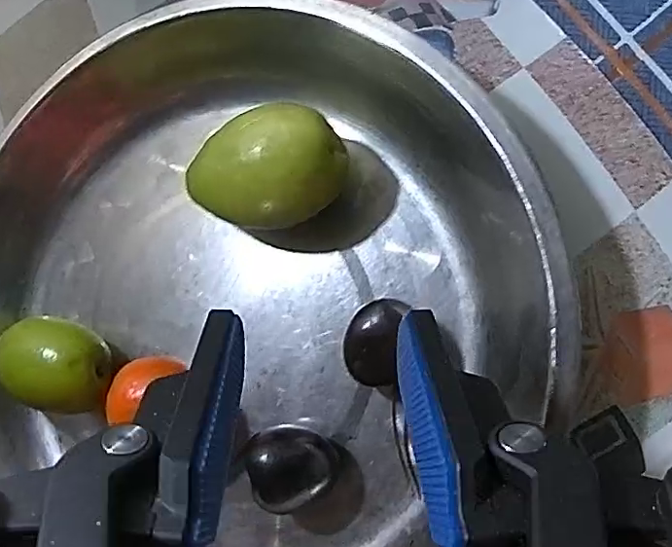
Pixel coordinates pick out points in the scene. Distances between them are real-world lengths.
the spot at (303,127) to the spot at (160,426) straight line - 0.108 m.
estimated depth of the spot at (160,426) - 0.091 m.
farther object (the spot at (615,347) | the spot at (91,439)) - The spot at (615,347).
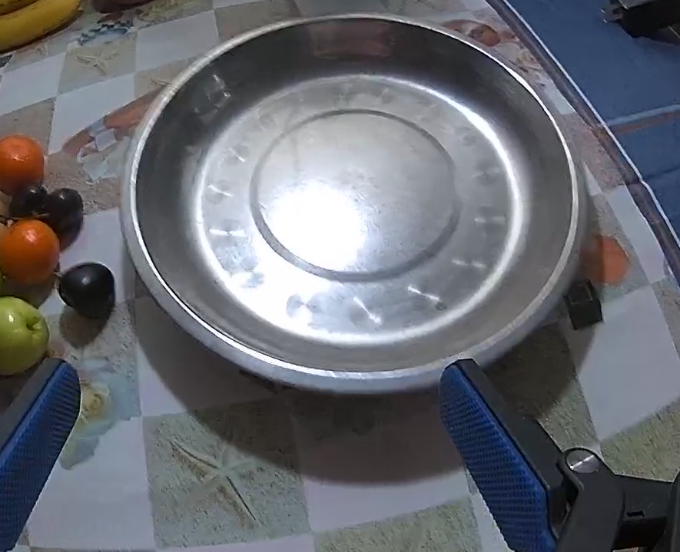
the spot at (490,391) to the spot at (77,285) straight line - 0.191 m.
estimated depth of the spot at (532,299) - 0.188 m.
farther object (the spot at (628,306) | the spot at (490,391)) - The spot at (628,306).
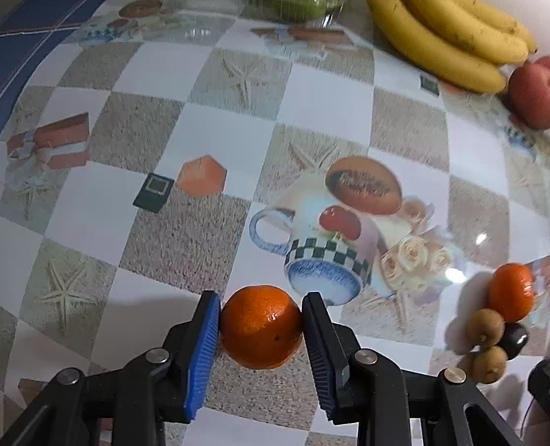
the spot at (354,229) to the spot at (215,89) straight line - 0.141 m.
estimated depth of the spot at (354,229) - 0.181 m.
